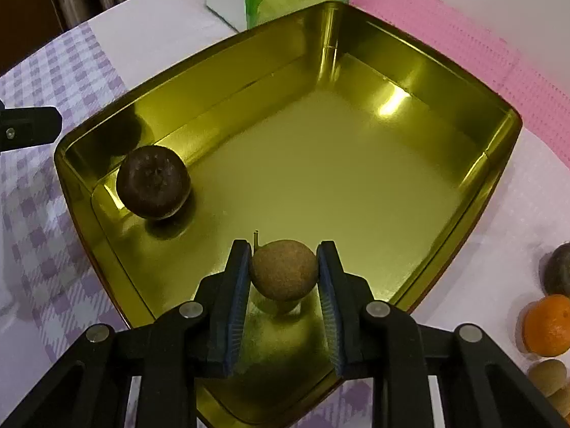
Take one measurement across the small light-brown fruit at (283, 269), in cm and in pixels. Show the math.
Physical span ≈ 2.4 cm
Edge pixels: (283, 239), (283, 303)
Span in the image = 303 − 239 = 64 px
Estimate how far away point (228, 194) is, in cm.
18.0
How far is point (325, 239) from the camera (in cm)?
16.6
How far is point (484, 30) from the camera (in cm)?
30.6
